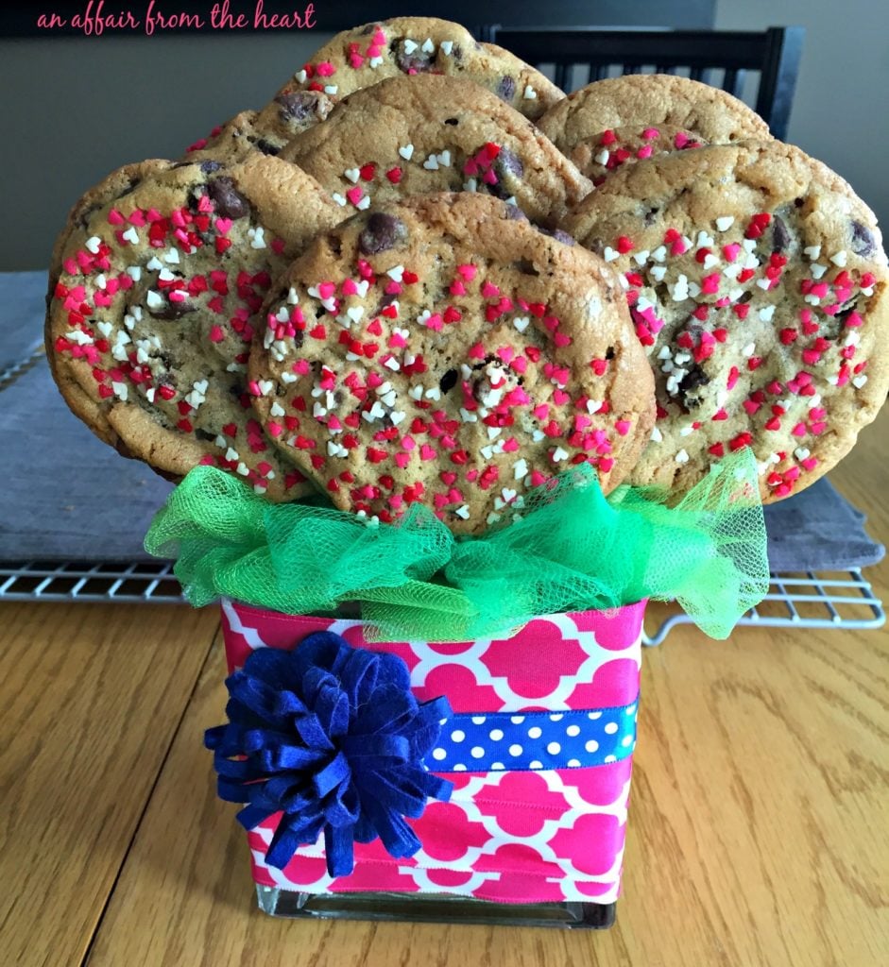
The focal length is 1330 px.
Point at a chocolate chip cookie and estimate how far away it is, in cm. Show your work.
Location: (450, 362)
Opposite edges: (252, 353), (650, 373)
Span in pixels = √((650 - 252)² + (373 - 353)²) = 399 px
Real span ≈ 11.1 cm
Distance from the camera = focal length · real span / span in pixels = 1330 · 11.1 / 399 = 37.0 cm
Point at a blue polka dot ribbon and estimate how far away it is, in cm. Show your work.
Location: (533, 739)
Opposite edges: (427, 755), (634, 732)
Span in pixels = √((634 - 427)² + (755 - 732)²) = 208 px
Real span ≈ 6.4 cm
Distance from the camera = focal length · real span / span in pixels = 1330 · 6.4 / 208 = 40.9 cm
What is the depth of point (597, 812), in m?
0.423
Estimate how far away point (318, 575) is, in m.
0.383
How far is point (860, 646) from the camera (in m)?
0.562
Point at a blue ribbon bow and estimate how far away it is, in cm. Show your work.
Location: (328, 750)
Opposite edges: (230, 676), (418, 840)
Span in pixels = √((418 - 230)² + (840 - 676)²) = 249 px
Real span ≈ 7.4 cm
Distance from the camera = focal length · real span / span in pixels = 1330 · 7.4 / 249 = 39.5 cm
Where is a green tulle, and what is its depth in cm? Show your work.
Location: (479, 568)
Opposite edges: (155, 553), (764, 553)
Span in pixels = 764 - 155 = 609 px
Real span ≈ 17.8 cm
Distance from the camera = focal length · real span / span in pixels = 1330 · 17.8 / 609 = 38.9 cm
